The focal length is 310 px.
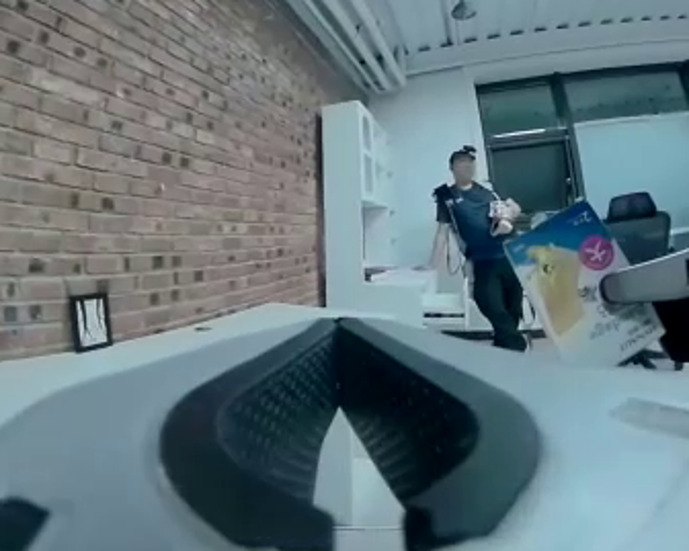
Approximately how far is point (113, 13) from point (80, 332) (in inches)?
37.79

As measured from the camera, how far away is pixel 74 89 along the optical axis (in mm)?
567

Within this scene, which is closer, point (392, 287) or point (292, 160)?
point (292, 160)

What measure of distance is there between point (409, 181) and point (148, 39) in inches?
98.69

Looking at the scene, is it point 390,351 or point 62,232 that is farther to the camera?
point 62,232

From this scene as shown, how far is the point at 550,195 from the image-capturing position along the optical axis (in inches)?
106.35

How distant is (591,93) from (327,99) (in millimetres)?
2833

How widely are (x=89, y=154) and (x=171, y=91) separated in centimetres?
39.5

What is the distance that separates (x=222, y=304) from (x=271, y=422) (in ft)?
4.127

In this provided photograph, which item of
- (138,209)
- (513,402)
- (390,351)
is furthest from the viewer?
(138,209)

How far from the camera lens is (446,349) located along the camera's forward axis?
0.307 feet

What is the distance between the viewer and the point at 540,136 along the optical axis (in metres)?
2.616

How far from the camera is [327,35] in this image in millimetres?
1871

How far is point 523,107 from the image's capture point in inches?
103.57

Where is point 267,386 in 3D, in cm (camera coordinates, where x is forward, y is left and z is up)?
(7.9, 1.9, -2.8)

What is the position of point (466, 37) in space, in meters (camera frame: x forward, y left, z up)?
(2.327, -1.277, 2.266)

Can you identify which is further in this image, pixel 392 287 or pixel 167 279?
pixel 392 287

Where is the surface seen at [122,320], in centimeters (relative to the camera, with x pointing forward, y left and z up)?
(84.3, 65.5, -17.4)

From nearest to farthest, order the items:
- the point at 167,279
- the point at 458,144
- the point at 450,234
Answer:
1. the point at 167,279
2. the point at 450,234
3. the point at 458,144

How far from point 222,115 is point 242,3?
2.193 feet

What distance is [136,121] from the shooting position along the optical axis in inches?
30.37

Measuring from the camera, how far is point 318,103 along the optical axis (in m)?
1.919

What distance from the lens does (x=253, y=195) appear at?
1.370 metres
